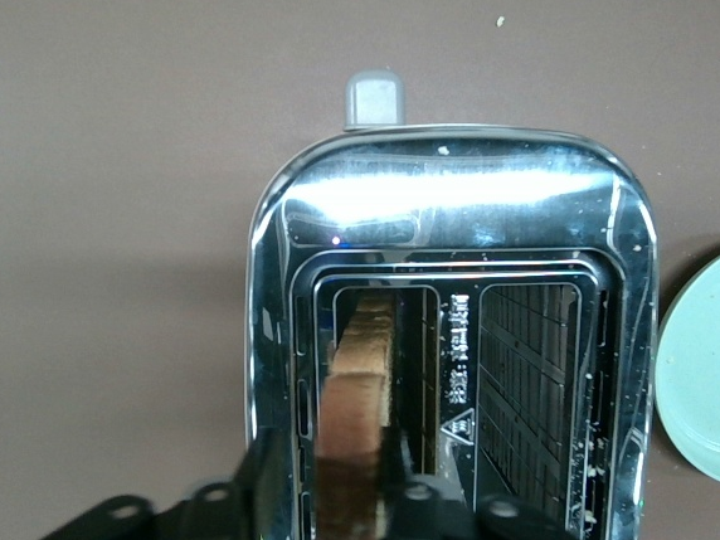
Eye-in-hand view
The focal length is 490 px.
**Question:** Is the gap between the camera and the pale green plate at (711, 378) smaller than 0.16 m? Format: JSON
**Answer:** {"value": false}

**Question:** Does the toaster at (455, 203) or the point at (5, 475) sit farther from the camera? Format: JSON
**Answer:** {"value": "point at (5, 475)"}

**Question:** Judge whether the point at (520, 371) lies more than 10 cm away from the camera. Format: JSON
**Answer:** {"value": true}

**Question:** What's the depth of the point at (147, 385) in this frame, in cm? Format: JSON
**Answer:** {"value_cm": 35.6}

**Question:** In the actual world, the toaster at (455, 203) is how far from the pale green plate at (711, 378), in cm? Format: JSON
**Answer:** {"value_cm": 33.5}

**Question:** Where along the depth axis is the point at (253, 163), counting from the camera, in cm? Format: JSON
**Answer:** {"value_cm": 33.9}

